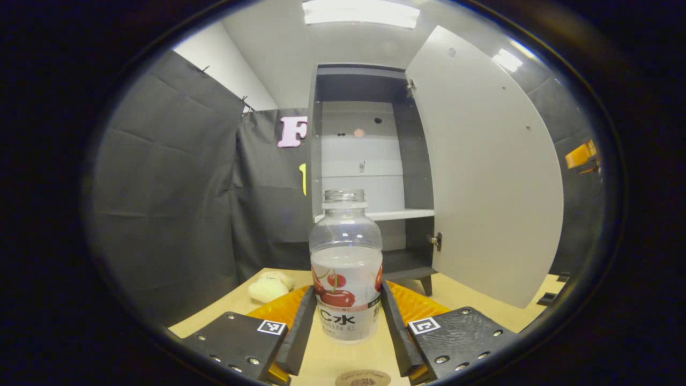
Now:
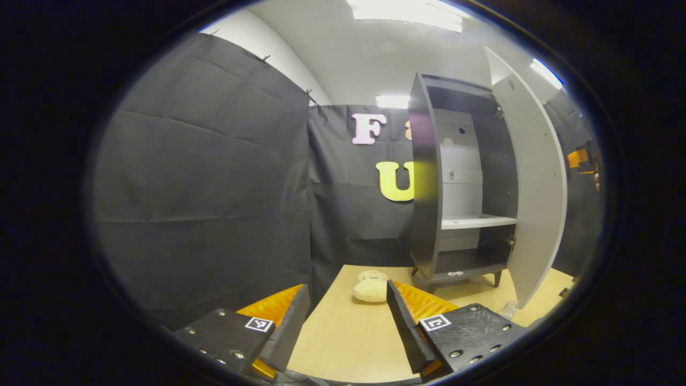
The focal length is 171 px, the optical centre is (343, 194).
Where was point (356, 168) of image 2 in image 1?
[279, 170]
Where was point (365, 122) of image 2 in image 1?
[293, 125]
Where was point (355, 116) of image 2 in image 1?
[283, 119]
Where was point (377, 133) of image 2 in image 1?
[303, 134]
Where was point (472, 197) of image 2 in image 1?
[390, 190]
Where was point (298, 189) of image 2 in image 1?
[219, 193]
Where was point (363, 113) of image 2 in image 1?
[291, 116]
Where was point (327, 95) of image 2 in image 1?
[274, 100]
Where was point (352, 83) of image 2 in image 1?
[299, 90]
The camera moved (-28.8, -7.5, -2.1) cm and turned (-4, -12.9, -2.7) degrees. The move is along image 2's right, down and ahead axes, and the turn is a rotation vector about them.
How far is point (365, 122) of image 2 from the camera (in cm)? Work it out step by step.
In image 1: (293, 125)
Lens distortion: too large to triangulate
Estimated depth ≈ 135.4 cm
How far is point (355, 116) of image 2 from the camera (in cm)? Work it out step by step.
In image 1: (283, 119)
Lens distortion: too large to triangulate
Estimated depth ≈ 135.7 cm
